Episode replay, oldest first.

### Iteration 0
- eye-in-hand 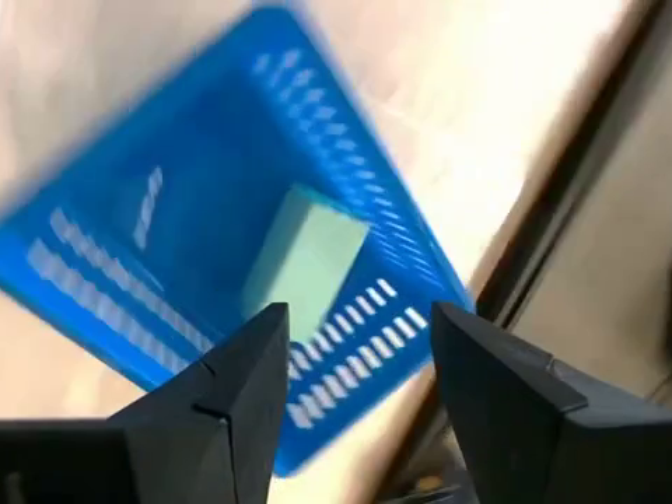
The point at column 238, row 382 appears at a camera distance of 2.6 in.

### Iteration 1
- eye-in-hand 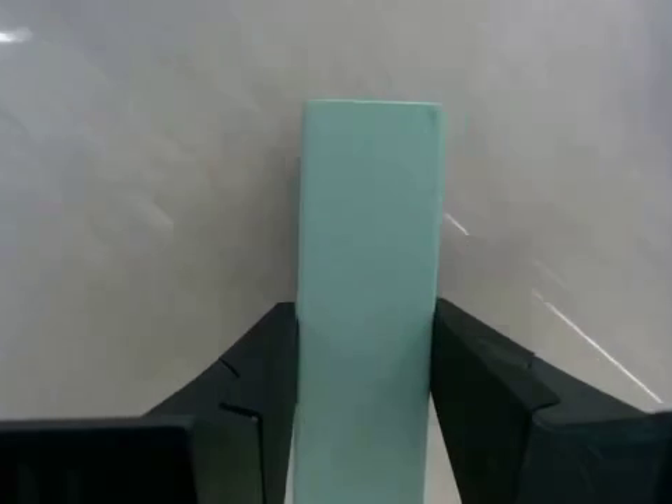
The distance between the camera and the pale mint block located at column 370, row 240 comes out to 3.8 in.

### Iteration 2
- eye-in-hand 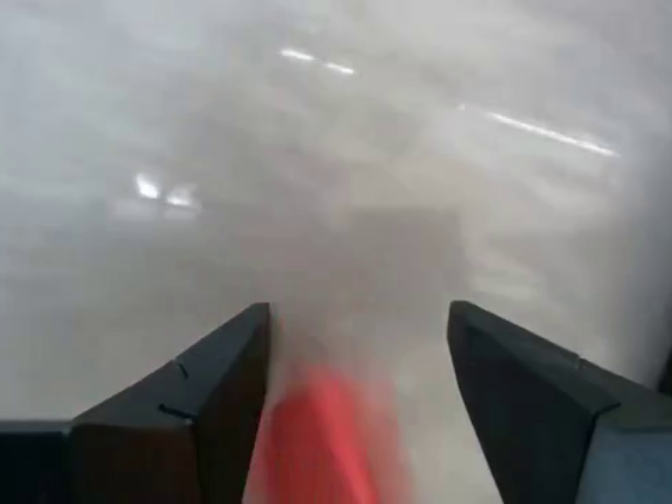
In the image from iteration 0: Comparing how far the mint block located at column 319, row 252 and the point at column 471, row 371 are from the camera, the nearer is the point at column 471, row 371.
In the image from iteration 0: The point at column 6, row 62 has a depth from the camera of 6.1 in.
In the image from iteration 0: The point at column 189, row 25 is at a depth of 6.9 in.
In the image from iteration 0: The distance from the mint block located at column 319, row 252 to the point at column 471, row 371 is 4.7 in.
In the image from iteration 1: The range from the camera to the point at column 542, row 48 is 4.8 in.
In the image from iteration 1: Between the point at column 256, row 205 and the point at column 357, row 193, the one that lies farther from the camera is the point at column 256, row 205.
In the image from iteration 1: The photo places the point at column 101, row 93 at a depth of 4.6 in.
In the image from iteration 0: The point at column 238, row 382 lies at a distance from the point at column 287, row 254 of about 5.0 in.
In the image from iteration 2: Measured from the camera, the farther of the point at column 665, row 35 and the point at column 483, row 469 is the point at column 483, row 469.
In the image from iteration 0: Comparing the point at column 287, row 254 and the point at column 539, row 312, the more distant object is the point at column 539, row 312.
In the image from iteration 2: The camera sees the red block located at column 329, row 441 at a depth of 4.9 in.
